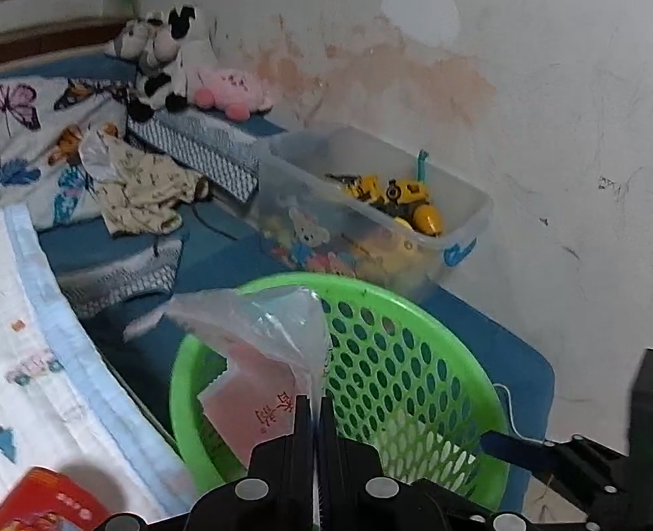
depth check: the plastic bag at pixel (272, 342) vs pixel (61, 89), which is farther
Options: the plastic bag at pixel (272, 342) | pixel (61, 89)
Answer:
pixel (61, 89)
depth check: pixel (222, 30) vs pixel (347, 331), which is farther
Options: pixel (347, 331) | pixel (222, 30)
Answer:
pixel (222, 30)
depth check: pixel (47, 165) vs pixel (567, 126), which is farther
Options: pixel (567, 126) | pixel (47, 165)
Answer:
pixel (47, 165)
